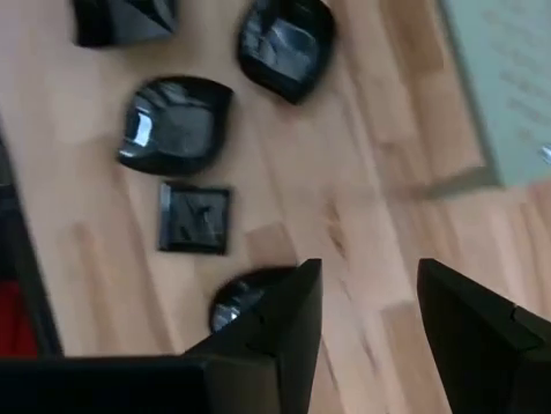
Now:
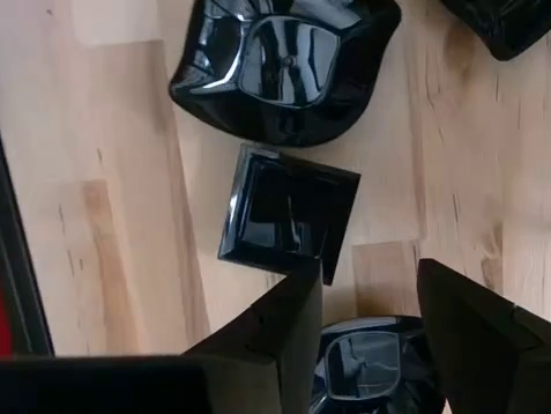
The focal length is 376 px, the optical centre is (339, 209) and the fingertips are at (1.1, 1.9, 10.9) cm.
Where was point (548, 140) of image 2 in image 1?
[348, 145]
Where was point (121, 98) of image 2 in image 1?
[91, 170]
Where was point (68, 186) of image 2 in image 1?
[65, 228]
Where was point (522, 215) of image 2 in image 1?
[346, 194]
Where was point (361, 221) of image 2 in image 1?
[243, 216]
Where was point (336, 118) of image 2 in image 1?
[213, 155]
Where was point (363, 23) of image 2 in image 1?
[214, 102]
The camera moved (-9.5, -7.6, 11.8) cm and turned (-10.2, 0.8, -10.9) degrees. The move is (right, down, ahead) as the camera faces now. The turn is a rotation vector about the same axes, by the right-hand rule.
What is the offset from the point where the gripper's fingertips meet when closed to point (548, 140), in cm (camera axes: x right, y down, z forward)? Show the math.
Same point in image 1: (348, 145)
Lens distortion: small
With the camera's turn undone = (348, 145) rotated by (10.2, -0.8, 10.9) degrees = (362, 76)
Shift in x = 362 - 548 = -186 px
Pixels from centre = 362 - 339 = 23 px
Depth = (focal length * move right - pixels from centre * move ahead) / shift = (376 * (-9.5) - 23 * 11.8) / (-186) = (-3572 - 271.4) / (-186) = -3843.4 / (-186) = 20.7 cm
Right of the camera = (x - centre x) * depth / focal length = (548 - 339) * 20.7 / 376 = 11.5 cm
Down from the camera = (y - centre y) * depth / focal length = (140 - 209) * 20.7 / 376 = -3.8 cm
Offset = (right, down, depth) - fingertips = (11.5, -3.8, 20.7) - (1.1, 1.9, 10.9) = (10.4, -5.7, 9.8) cm
Is that point where the fingertips would close? no
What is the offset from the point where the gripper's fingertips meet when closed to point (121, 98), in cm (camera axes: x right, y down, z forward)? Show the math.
Same point in image 1: (91, 170)
Lens distortion: small
With the camera's turn undone = (91, 170) rotated by (10.2, -0.8, 10.9) degrees = (91, 50)
Shift in y = 50 - 98 = -48 px
Pixels from centre = 50 - 209 = -159 px
Depth = (focal length * move down - pixels from centre * move ahead) / shift = (376 * (-7.6) - (-159) * 11.8) / (-48) = (-2857.6 - (-1876.2)) / (-48) = -981.4 / (-48) = 20.4 cm
Right of the camera: about -12.0 cm
Down from the camera: about -6.1 cm
Offset = (right, down, depth) - fingertips = (-12.0, -6.1, 20.4) - (1.1, 1.9, 10.9) = (-13.1, -8.0, 9.5) cm
Is that point where the fingertips would close? no
